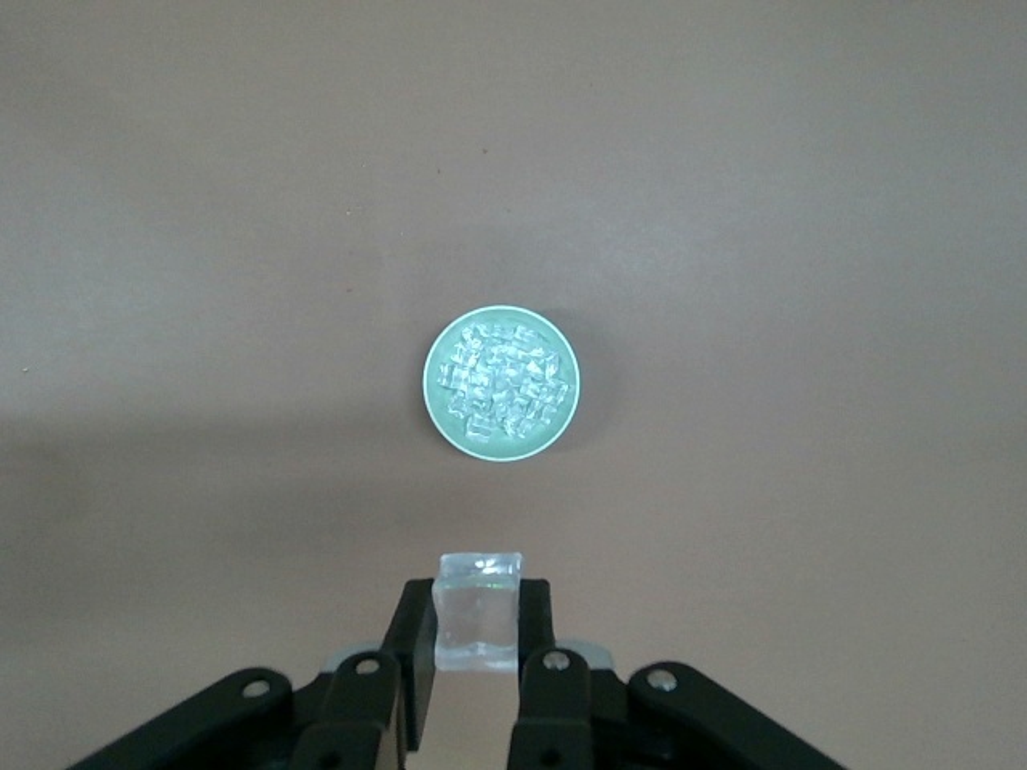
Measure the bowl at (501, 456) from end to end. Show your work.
Physical size ≈ 13.7 cm
Edges: (422, 383), (580, 383)
Size in pixels = 580 - 422 = 158 px
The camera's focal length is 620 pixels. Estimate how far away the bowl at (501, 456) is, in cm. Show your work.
Distance = focal length * physical size / size in pixels = 620 * 13.7 / 158 = 53.8 cm
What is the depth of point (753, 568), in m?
0.605
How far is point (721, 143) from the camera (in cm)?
55.8
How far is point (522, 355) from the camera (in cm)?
56.0
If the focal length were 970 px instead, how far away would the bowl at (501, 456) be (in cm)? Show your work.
Distance = focal length * physical size / size in pixels = 970 * 13.7 / 158 = 84.1 cm
